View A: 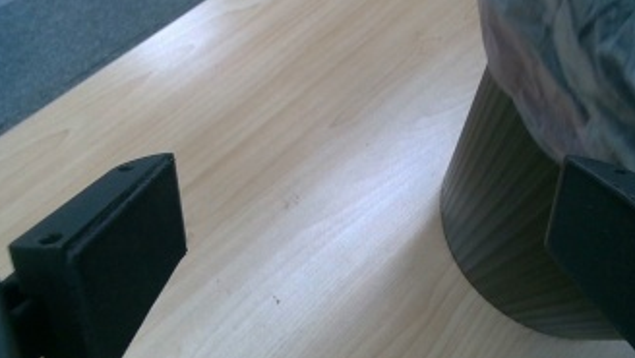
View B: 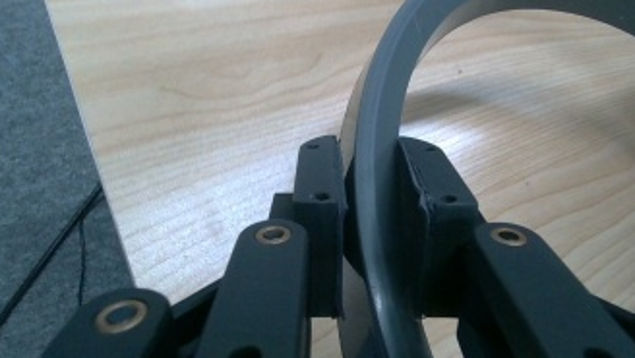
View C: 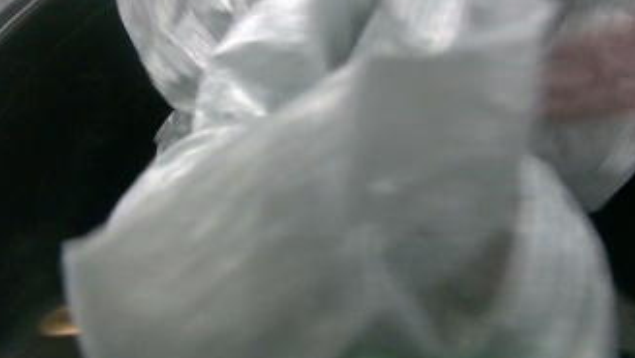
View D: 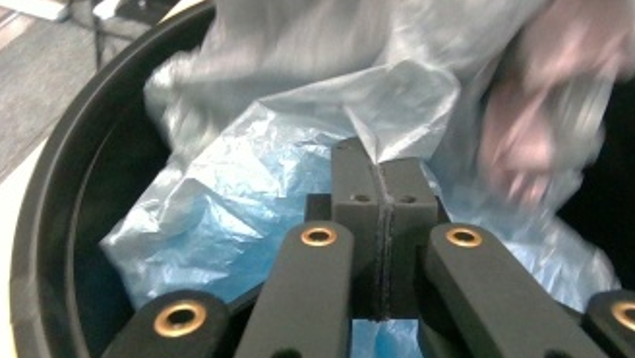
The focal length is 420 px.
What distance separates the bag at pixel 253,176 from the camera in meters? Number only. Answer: 0.138
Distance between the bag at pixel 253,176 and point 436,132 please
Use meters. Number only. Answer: 0.060
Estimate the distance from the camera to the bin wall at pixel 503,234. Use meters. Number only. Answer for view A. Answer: 0.226
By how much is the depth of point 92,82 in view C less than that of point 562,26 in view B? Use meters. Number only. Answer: 0.110
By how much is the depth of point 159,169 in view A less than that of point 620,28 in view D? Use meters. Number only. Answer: 0.027
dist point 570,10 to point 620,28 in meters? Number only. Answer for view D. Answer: 0.016
